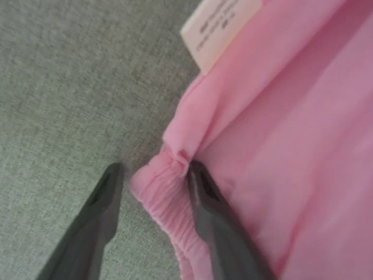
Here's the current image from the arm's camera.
What is the distance between the camera and the spot at pixel (x=79, y=166), in cm? Return JSON.
Answer: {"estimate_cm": 10.4}
If I'm looking through this camera, how far away is the spot at pixel (x=88, y=164), in cm? Return JSON.
Answer: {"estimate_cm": 10.3}
Give me the depth of the spot at pixel (x=9, y=138). (Unit: cm) Return JSON.
Answer: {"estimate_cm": 10.2}
I want to know how far the spot at pixel (x=9, y=138) is from the spot at pixel (x=30, y=37). (Unit: cm) Return JSON.
Answer: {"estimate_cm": 4.7}
How far is the spot at pixel (x=91, y=14) away from the spot at pixel (x=79, y=166), in cm? Return JSON.
Answer: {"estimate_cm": 6.3}
